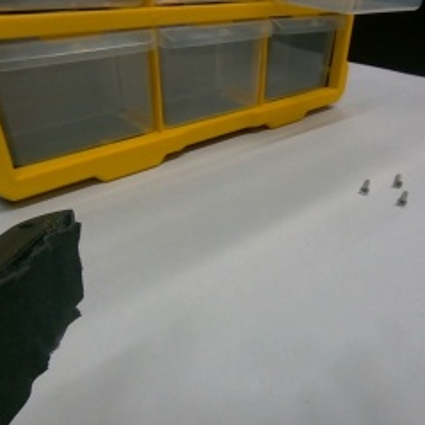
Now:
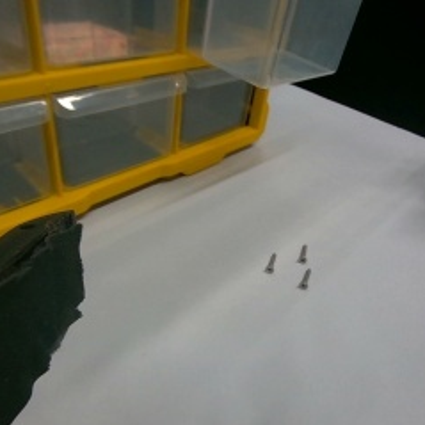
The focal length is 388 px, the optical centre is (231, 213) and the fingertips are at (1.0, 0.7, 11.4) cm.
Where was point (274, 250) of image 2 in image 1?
[366, 177]
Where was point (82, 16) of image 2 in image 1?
out of view
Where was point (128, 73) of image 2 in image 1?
[222, 15]
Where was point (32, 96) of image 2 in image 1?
[141, 27]
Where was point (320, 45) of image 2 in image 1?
out of view
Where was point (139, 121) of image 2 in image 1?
[224, 83]
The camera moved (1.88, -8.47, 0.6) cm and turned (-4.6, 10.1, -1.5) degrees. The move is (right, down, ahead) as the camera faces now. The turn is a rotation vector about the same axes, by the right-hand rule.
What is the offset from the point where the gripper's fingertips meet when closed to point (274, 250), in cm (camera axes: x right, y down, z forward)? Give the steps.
Match in image 1: (366, 177)
Lens distortion: small
Corrected for the turn = (366, 177) rotated by (4.6, -10.1, 1.5) degrees = (295, 150)
Parallax in y = 150 − 250 = -100 px
Pixels from centre = 150 − 213 = -63 px
Depth = (focal length × move down − pixels from centre × move ahead) ÷ parallax = (388 × (-8.47) − (-63) × 0.6) ÷ (-100) = (-3286.36 − (-37.8)) ÷ (-100) = -3248.56 ÷ (-100) = 32.5 cm
Right of the camera = (x − centre x) × depth ÷ focal length = (274 − 231) × 32.5 ÷ 388 = 3.6 cm
Down from the camera = (y − centre y) × depth ÷ focal length = (250 − 213) × 32.5 ÷ 388 = 3.1 cm
From the fingertips = (right, down, depth) − fingertips = (3.6, 3.1, 32.5) − (1.0, 0.7, 11.4) = (2.6, 2.4, 21.1) cm
Is that point where the fingertips would close? no
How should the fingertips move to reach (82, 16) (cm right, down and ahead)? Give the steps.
Match in image 1: out of view, so can't triangulate
Depth by eye ≈ 25.4 cm
Right of the camera ≈ -9.8 cm
Down from the camera ≈ -13.1 cm
From the fingertips = (right, down, depth) − fingertips = (-9.8, -13.1, 25.4) − (1.0, 0.7, 11.4) = (-10.8, -13.8, 14.0) cm
Is that point where the fingertips would close? no
